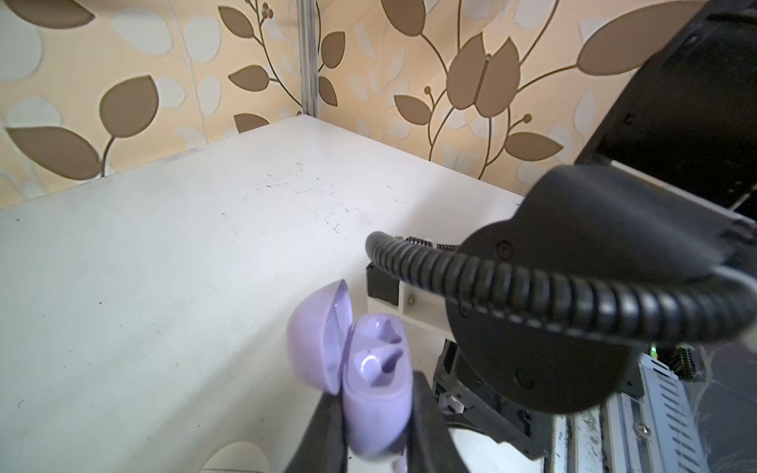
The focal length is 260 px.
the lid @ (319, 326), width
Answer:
2.0 centimetres
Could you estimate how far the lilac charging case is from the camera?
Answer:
7.9 centimetres
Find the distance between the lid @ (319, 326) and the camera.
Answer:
8.0 centimetres
